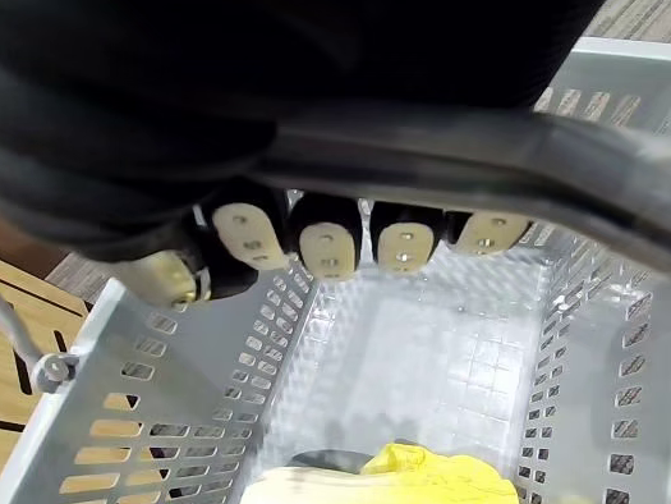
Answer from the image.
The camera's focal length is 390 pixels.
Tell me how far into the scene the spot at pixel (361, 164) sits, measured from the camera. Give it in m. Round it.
0.06 m.
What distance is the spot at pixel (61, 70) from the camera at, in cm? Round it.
5 cm.
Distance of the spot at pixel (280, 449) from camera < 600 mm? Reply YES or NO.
YES.
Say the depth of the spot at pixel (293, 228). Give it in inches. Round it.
3 in.
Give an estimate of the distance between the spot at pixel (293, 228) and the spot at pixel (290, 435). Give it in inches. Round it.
12 in.
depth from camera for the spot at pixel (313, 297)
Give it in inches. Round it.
15 in.
